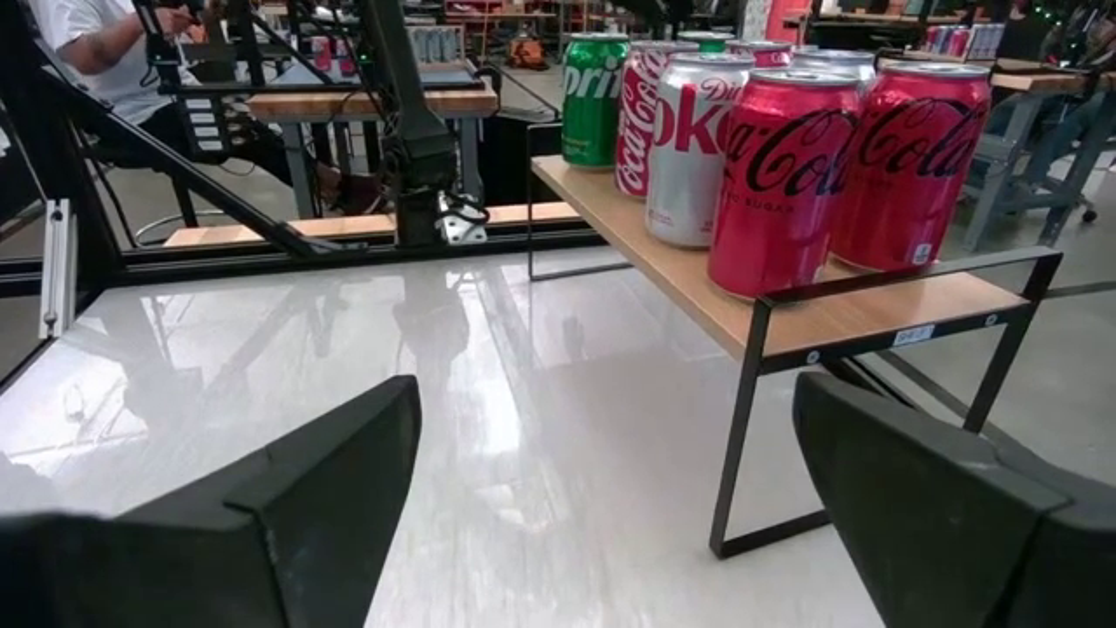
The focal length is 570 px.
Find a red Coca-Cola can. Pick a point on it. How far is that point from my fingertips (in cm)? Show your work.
Where the fingertips would meet: pixel (611, 413), depth ~ 10.9 cm
Red Coca-Cola can: pixel (792, 119), depth ~ 27.2 cm
Ahead = object depth - fingertip depth = 27.2 - 10.9 = 16.3 cm
Right of the fingertips ~ 10.4 cm
Down from the fingertips ~ -11.4 cm
Distance = sqrt(ahead**2 + right**2 + down**2) = sqrt(16.3**2 + 10.4**2 + (-11.4)**2) = 22.4 cm
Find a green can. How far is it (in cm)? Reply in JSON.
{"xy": [595, 53], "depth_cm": 50.9}
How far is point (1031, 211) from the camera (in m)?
3.221
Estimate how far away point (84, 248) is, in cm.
63.7
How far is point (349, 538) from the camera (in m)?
0.078
